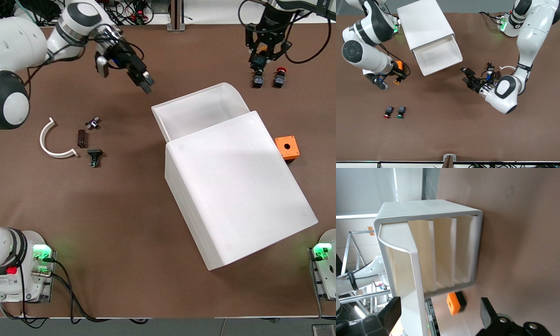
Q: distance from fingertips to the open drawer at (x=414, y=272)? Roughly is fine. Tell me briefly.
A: From the end effector fingertips to the open drawer at (x=414, y=272) it is 3 inches.
